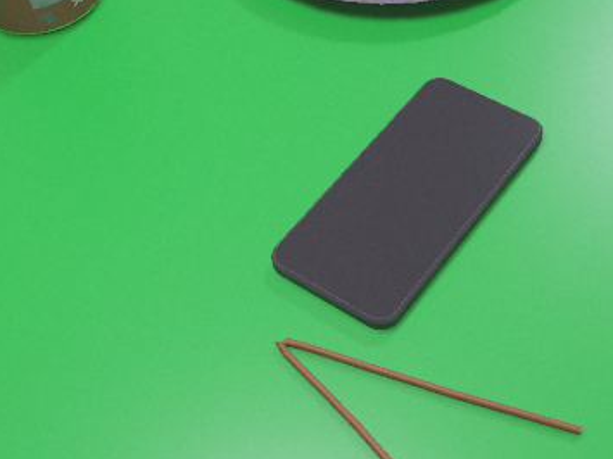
measured distance the phone near (x=406, y=202) to the surface at (x=26, y=321) ... 7.4 in
lens-to-phone near (x=406, y=202) distance ... 17.9 in
shallower of the surface at (x=183, y=366) and the surface at (x=157, y=135) ... the surface at (x=183, y=366)
farther object (the surface at (x=403, y=245) | the surface at (x=451, y=69)) ... the surface at (x=451, y=69)
the surface at (x=368, y=121) camera depth ... 19.7 in
